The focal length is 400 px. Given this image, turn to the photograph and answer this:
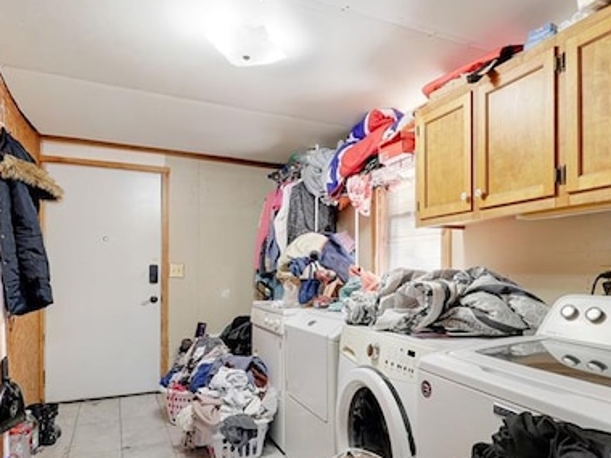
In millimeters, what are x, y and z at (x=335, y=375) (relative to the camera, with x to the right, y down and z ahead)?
(145, 702, 1853)

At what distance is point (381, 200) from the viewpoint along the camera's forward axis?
2.96m

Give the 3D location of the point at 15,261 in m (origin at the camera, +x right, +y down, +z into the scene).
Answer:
(-1.53, 0.19, 2.22)

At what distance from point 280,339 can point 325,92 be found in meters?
1.54

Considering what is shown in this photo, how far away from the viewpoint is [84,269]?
3.49 m

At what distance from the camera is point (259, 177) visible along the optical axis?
415 cm

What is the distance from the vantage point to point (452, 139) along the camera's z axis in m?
1.88

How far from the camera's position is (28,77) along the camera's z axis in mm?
2452

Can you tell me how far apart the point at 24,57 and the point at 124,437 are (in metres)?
2.32

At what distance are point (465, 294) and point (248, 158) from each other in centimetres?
284

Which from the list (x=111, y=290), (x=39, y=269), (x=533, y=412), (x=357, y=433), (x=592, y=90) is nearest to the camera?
(x=533, y=412)

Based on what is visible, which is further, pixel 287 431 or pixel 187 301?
pixel 187 301

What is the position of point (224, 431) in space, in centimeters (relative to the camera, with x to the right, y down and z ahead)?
(-46, 117, 224)

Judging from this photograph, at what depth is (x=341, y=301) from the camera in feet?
7.94

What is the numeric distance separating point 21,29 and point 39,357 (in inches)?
97.7

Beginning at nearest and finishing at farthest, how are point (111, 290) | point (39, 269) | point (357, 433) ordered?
point (357, 433) < point (39, 269) < point (111, 290)

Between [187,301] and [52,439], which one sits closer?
[52,439]

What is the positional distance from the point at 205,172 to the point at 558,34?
311cm

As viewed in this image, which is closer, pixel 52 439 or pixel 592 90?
pixel 592 90

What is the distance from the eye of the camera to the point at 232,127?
317 centimetres

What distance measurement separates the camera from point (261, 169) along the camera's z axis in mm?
4154

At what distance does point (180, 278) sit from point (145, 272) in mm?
305

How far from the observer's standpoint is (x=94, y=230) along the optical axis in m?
3.55
